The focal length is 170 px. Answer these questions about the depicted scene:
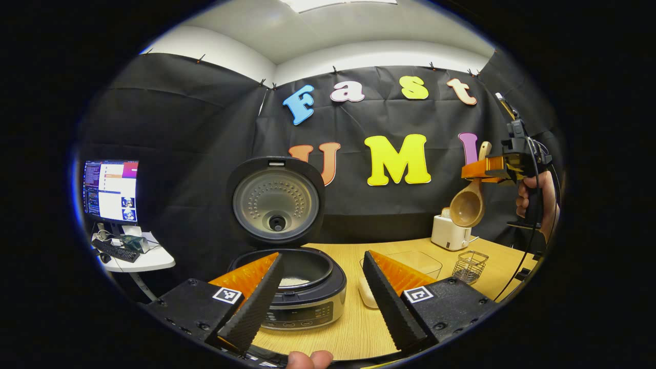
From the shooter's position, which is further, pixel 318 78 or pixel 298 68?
pixel 298 68

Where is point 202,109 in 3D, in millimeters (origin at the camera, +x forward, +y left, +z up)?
(664, 745, 525)

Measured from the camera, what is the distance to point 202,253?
664 millimetres

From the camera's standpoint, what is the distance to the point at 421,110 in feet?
2.342

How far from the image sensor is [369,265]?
121 mm

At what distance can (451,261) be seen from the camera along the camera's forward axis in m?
0.427

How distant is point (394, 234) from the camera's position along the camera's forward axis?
0.774 meters

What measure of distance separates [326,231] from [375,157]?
20.25 inches

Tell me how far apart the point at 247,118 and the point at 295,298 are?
1.223 meters

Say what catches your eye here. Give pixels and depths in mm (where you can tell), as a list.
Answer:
- white toaster (451, 231): 529 mm
- clear container (412, 262)
- rice cooker (300, 287): 190 mm
- small wire chopstick holder (470, 267)
- small white side table (146, 260)
- wooden spoon (467, 204)

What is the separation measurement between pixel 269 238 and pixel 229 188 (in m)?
0.161

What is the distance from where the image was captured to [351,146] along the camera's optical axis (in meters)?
0.847

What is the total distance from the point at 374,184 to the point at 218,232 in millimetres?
937

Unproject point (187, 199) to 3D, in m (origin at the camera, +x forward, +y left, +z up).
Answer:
(0.648, 0.758, -0.080)

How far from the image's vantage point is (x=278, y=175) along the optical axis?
315 mm

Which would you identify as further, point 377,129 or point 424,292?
point 377,129

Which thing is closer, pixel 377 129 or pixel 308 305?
pixel 308 305

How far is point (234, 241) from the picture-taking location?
0.864 meters
